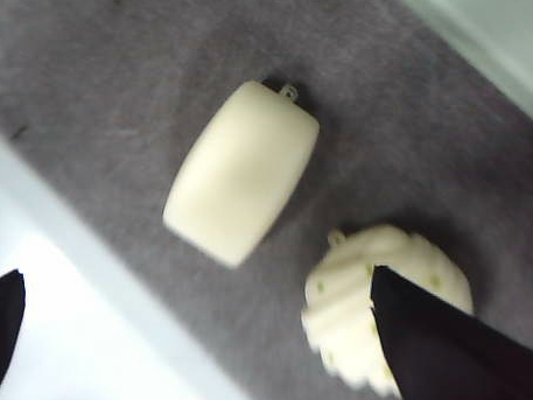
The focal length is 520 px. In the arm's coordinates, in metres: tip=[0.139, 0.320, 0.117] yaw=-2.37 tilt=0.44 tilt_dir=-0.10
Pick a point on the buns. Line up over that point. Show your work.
Buns: pixel (243, 174)
Where the gripper would land: (247, 240)
Gap right in the picture: about -0.002 m
Gap up in the picture: about 0.023 m
Picture right, in the arm's axes = (cos(yaw), sin(yaw)) = (cos(-2.37), sin(-2.37)) = (-0.717, -0.697)
Picture up, in the arm's axes = (-sin(yaw), cos(yaw)) = (0.697, -0.717)
Move = gap right * picture right + gap up * picture up = -0.002 * (-0.717, -0.697) + 0.023 * (0.697, -0.717) = (0.017, -0.015) m
Goal = tip + move = (0.139, 0.320) + (0.017, -0.015) = (0.156, 0.305) m
Distance to move = sqrt(0.017^2 + (-0.015)^2) = 0.023 m
Lined up to begin with (within 0.02 m)? 0.023 >= 0.02, so no
